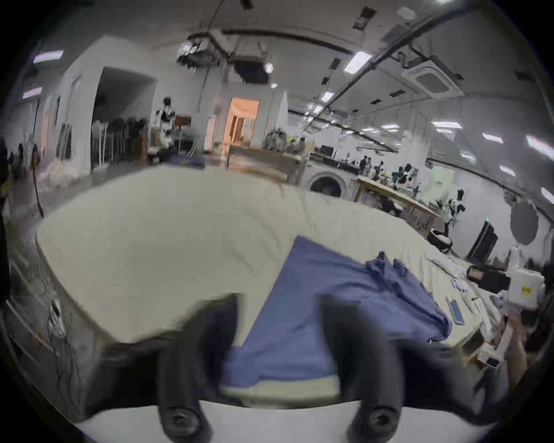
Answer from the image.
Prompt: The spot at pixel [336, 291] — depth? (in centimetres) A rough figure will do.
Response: 34 centimetres.

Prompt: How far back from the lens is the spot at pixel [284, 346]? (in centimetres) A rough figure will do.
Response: About 21 centimetres from the camera.

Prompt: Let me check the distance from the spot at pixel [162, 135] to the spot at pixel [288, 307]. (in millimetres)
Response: Roughly 4060 millimetres.

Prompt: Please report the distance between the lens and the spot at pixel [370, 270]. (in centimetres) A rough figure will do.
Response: Depth: 43 centimetres.

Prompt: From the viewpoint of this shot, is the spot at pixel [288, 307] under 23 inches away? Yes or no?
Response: yes

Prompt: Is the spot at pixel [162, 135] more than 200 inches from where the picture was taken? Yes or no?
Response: no

